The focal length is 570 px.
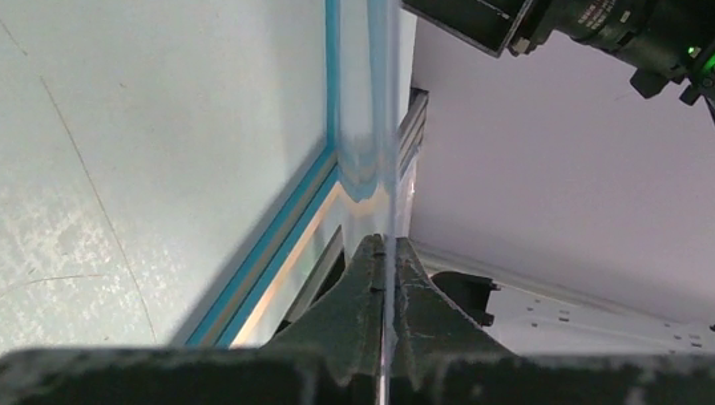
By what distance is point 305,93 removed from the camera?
0.37 meters

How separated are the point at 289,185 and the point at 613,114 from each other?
0.46 meters

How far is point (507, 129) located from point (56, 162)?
0.62 meters

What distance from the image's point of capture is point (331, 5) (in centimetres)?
36.1

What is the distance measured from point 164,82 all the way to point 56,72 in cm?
5.4

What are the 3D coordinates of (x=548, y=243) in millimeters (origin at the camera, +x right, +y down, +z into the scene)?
(285, 61, 837)

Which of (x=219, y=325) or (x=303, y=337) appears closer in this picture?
(x=303, y=337)

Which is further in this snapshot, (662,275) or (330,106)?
(662,275)

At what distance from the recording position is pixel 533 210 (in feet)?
2.65

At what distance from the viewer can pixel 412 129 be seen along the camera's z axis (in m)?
0.72

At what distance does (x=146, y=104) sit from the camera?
224 mm

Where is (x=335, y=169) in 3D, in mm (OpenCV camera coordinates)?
(-16, -26, 440)

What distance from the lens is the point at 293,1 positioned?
1.033ft

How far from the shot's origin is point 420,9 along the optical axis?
0.33 m

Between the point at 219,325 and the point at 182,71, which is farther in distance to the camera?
the point at 219,325

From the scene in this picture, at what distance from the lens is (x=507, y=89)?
700 millimetres

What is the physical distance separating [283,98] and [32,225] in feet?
0.58
